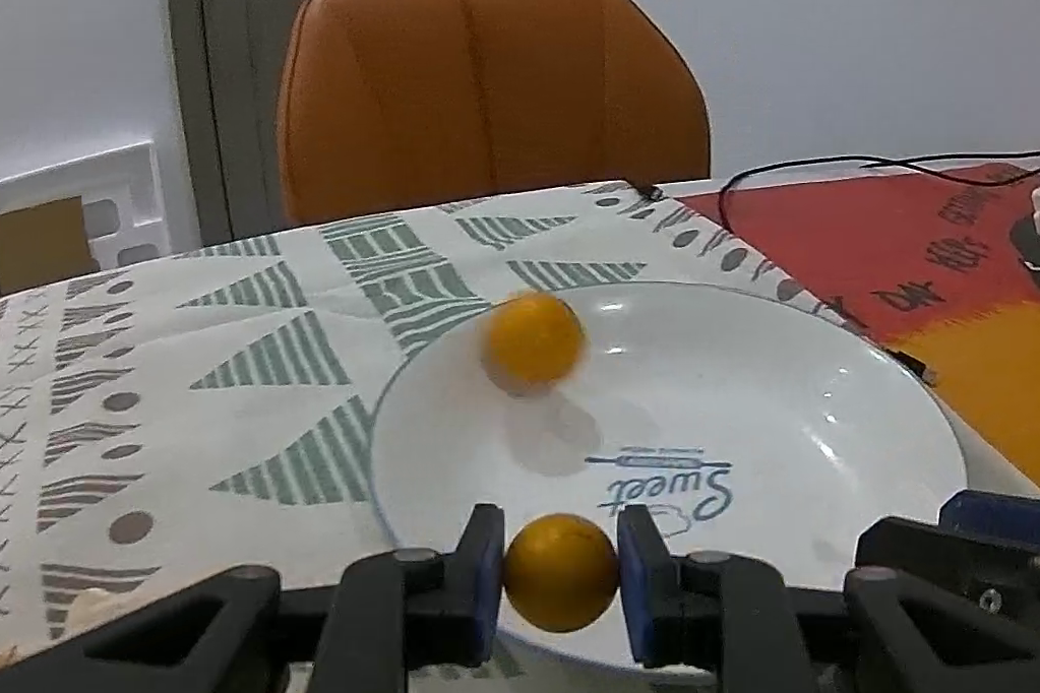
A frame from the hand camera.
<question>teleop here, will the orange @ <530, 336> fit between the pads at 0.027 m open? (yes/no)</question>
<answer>No</answer>
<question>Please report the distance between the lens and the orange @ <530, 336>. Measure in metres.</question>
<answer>The depth of the orange @ <530, 336> is 0.300 m.</answer>
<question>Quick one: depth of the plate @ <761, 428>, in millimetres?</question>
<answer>Measured from the camera, the plate @ <761, 428> is 302 mm away.</answer>
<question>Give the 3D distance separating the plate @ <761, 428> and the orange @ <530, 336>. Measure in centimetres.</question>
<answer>Measured in 3D, the distance from the plate @ <761, 428> to the orange @ <530, 336> is 10.2 cm.</answer>
